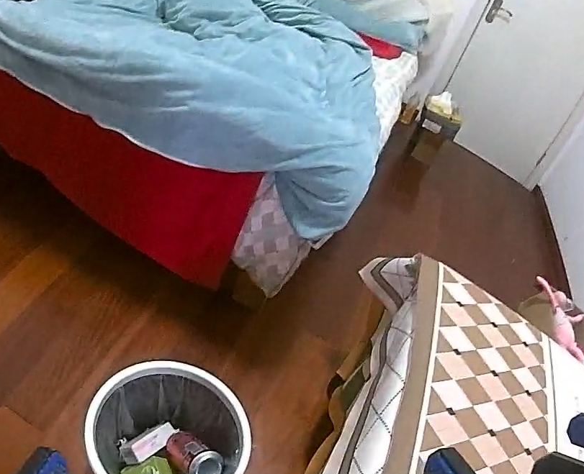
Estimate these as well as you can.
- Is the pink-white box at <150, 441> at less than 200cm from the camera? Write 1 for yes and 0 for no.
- 1
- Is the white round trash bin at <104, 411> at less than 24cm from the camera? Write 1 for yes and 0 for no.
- 0
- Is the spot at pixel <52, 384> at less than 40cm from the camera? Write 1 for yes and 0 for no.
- 0
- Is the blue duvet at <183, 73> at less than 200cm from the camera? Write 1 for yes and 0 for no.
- 1
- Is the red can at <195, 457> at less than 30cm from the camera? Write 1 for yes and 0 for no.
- 0
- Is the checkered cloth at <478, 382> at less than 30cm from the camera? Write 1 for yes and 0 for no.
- 0
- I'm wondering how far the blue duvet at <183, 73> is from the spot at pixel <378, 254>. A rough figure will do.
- 97cm.
